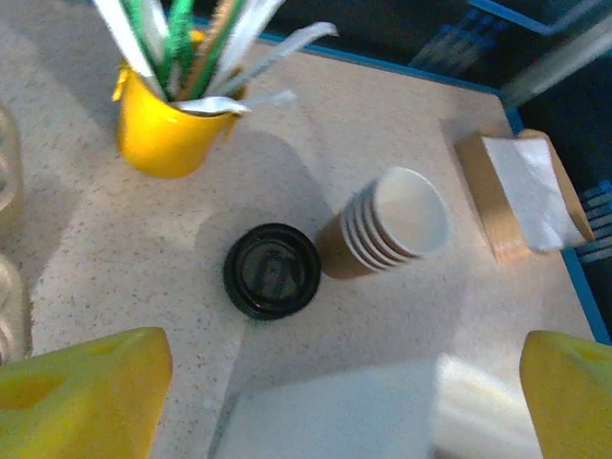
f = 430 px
Q: Calling sorted(objects, key=lambda o: o.y) on pixel coordinates with y pointing down, which is last, the black lid or the yellow cup?
A: The black lid
Q: If I want a cropped picture showing the black lid without the yellow cup, should I cut from the left or right side?
A: Left
Q: Which vertical edge of the picture, left or right, is furthest from the yellow cup?
A: Right
Q: For the black lid to switch to the other side of the gripper, must it move left or right in the camera's view?
A: Right
